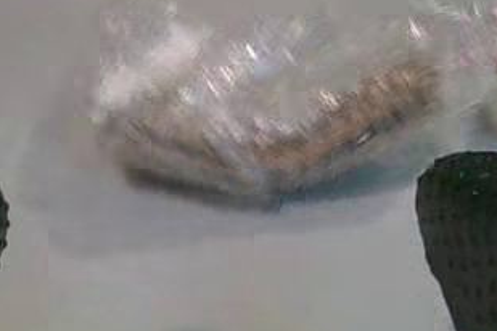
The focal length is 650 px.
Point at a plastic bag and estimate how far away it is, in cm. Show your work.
Location: (259, 110)
Endpoints: (94, 93), (477, 102)
Span in pixels = sqrt((477 - 94)^2 + (102 - 93)^2) = 383 px
Physical span: about 11.6 cm
Depth = focal length * physical span / span in pixels = 650 * 11.6 / 383 = 19.7 cm
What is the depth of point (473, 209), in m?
0.083
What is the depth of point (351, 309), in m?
0.167
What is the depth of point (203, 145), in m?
0.191
